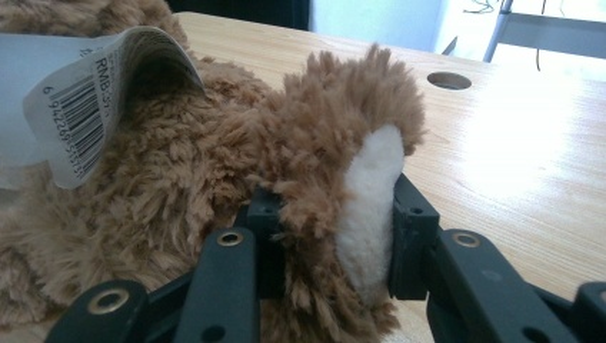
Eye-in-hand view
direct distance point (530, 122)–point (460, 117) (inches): 2.6
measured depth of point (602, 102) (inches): 12.9
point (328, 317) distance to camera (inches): 3.0
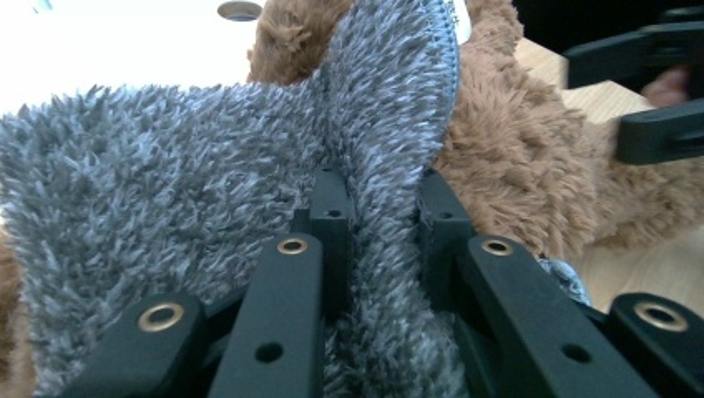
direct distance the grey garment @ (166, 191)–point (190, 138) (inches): 0.8
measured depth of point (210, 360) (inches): 2.5
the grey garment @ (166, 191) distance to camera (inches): 4.4
